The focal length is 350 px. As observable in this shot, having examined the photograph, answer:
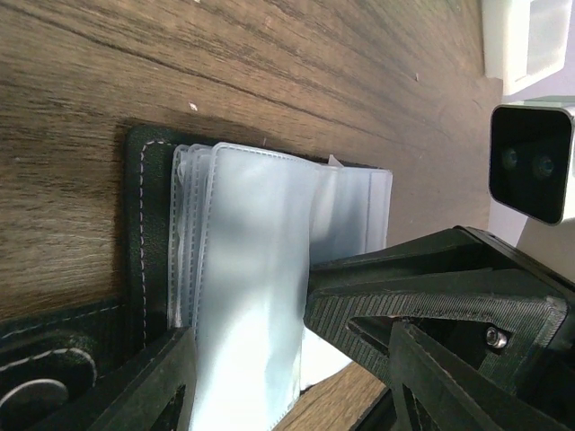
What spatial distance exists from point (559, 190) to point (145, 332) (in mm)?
140

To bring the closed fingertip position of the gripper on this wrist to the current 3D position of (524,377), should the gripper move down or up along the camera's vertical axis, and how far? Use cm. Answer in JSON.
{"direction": "down", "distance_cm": 1.9}

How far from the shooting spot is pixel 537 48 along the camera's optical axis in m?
0.430

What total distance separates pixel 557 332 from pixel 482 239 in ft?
0.163

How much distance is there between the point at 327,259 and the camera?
0.149 m

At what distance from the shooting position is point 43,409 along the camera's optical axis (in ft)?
0.246

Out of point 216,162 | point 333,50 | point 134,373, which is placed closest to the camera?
point 134,373

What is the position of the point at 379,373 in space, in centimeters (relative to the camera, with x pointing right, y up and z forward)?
(3.2, -5.7, 12.8)

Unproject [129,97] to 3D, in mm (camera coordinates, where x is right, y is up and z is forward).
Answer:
(-39, 29, 84)

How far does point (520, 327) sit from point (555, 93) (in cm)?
63.9

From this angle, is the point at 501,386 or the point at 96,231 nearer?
the point at 96,231

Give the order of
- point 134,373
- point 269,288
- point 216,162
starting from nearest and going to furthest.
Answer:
point 134,373
point 216,162
point 269,288

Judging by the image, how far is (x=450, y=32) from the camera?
30.2cm

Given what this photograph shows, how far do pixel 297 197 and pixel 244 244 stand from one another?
0.029 m

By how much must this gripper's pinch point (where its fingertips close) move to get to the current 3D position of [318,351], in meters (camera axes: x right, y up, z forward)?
(0.011, -0.022, 0.055)

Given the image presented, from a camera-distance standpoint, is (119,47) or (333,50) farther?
(333,50)

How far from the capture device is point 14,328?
0.070 m

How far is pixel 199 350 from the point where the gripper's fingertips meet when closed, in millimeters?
26

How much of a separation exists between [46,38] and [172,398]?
80 millimetres

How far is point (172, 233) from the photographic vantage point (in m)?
0.091

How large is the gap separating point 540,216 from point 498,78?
1.208 feet

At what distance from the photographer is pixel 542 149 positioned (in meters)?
0.124

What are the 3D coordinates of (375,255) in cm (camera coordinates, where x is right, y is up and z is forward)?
(3.5, -1.5, 14.6)

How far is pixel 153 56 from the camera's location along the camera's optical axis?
8.8 centimetres

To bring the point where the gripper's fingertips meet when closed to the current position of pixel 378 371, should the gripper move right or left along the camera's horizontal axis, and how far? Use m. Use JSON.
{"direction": "right", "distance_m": 0.031}

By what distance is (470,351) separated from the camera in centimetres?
12.6

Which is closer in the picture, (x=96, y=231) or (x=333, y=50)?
(x=96, y=231)
